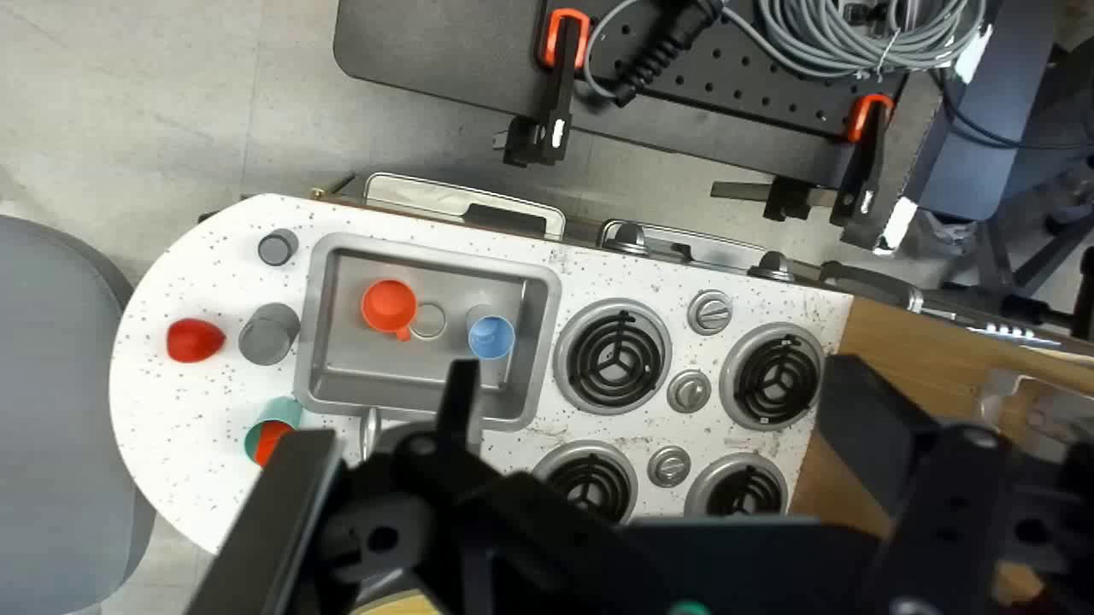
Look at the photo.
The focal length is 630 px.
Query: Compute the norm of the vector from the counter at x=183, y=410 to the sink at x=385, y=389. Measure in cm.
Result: 19.2 cm
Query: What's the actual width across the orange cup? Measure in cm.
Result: 5.6 cm
